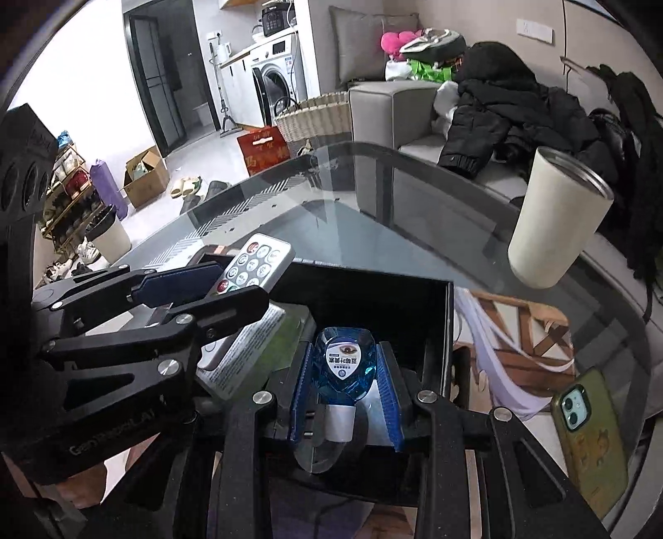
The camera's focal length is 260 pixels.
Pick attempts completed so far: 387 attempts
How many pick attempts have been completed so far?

387 attempts

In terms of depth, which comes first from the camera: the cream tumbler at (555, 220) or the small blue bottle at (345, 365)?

small blue bottle

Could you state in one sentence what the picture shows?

The picture shows a black gripper with its jaws around a small blue bottle above a black box on a glass table in a home.

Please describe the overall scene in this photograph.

The photograph shows a living area viewed from behind a black gripper, whose jaws are positioned around a small blue bottle over a black box on a glass table. A cream tumbler, a phone in an olive case and a remote control are also nearby. In the background there are a sofa piled with dark clothing, a shoe rack and a front-loading washing machine.

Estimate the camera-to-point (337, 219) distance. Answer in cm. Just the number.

32

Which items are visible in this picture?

Visible items include a blue bottle, a white remote control, a cream tumbler, a phone, a black box, a glass table, dark jackets, a sofa, shoes and a washing machine.

